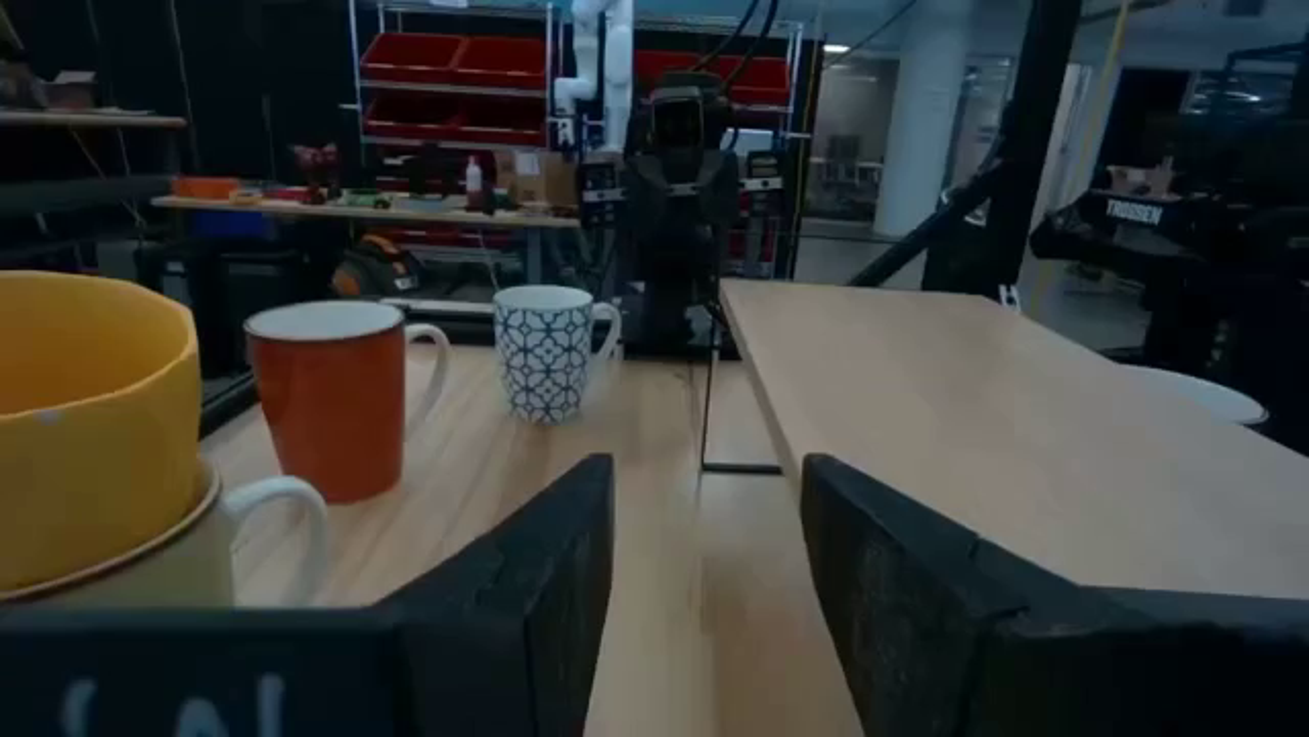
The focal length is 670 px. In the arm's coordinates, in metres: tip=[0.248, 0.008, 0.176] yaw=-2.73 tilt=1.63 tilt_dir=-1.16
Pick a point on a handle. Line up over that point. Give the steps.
Handle: at (283, 488)
Going straight down, the gripper lands: below the image
Gap right in the image ≈ -0.169 m
Gap up in the image ≈ 0.160 m
Image right, in the arm's axes = (cos(yaw), sin(yaw)) = (cos(-2.73), sin(-2.73)) = (-0.916, -0.400)
Image up, in the arm's axes = (-sin(yaw), cos(yaw)) = (0.400, -0.916)
Move = gap right · image right + gap up · image up = -0.169 · (-0.916, -0.400) + 0.160 · (0.400, -0.916) = (0.219, -0.079) m
New position = tip + move = (0.248, 0.008) + (0.219, -0.079) = (0.467, -0.071) m
Distance to move = √(0.219² + (-0.079)²) = 0.233 m
Already lined up (within 0.02 m)? 0.233 ≥ 0.02, so no
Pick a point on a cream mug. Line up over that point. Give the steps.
Cream mug: at (174, 572)
Going straight down, the gripper lands: below the image
Gap right in the image ≈ -0.168 m
Gap up in the image ≈ 0.091 m
Image right, in the arm's axes = (cos(yaw), sin(yaw)) = (cos(-2.73), sin(-2.73)) = (-0.916, -0.400)
Image up, in the arm's axes = (-sin(yaw), cos(yaw)) = (0.400, -0.916)
Move = gap right · image right + gap up · image up = -0.168 · (-0.916, -0.400) + 0.091 · (0.400, -0.916) = (0.190, -0.016) m
New position = tip + move = (0.248, 0.008) + (0.190, -0.016) = (0.438, -0.008) m
Distance to move = √(0.190² + (-0.016)²) = 0.191 m
Already lined up (within 0.02 m)? 0.191 ≥ 0.02, so no
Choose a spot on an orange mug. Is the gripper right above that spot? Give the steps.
Orange mug: at (324, 344)
Going straight down, the gripper lands: below the image
Gap right in the image ≈ -0.209 m
Gap up in the image ≈ 0.284 m
Image right, in the arm's axes = (cos(yaw), sin(yaw)) = (cos(-2.73), sin(-2.73)) = (-0.916, -0.400)
Image up, in the arm's axes = (-sin(yaw), cos(yaw)) = (0.400, -0.916)
Move = gap right · image right + gap up · image up = -0.209 · (-0.916, -0.400) + 0.284 · (0.400, -0.916) = (0.305, -0.177) m
New position = tip + move = (0.248, 0.008) + (0.305, -0.177) = (0.553, -0.169) m
Distance to move = √(0.305² + (-0.177)²) = 0.353 m
Lined up (within 0.02 m)? 0.353 ≥ 0.02, so no
